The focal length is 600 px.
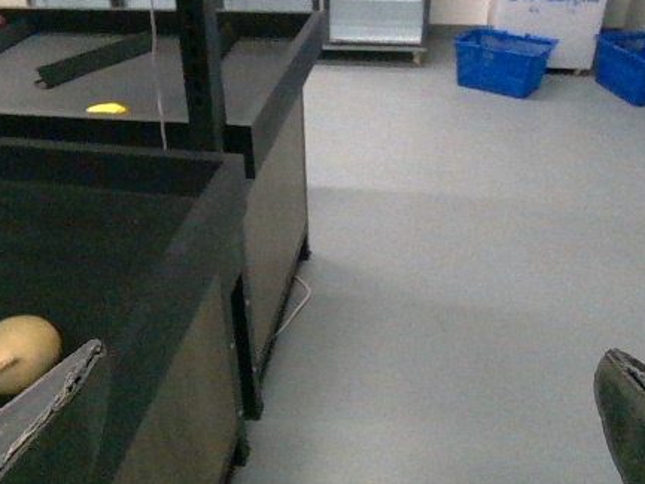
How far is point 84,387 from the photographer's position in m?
0.09

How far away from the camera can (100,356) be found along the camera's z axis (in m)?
0.09

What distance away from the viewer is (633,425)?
0.300 feet

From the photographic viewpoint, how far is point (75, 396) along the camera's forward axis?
0.08 meters

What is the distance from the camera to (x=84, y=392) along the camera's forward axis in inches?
3.43

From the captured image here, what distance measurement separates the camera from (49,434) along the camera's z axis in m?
0.08

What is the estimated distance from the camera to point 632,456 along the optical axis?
0.302ft

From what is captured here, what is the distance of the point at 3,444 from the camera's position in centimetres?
7.2

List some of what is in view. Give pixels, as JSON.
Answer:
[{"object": "small yellow fruit", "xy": [105, 109]}]
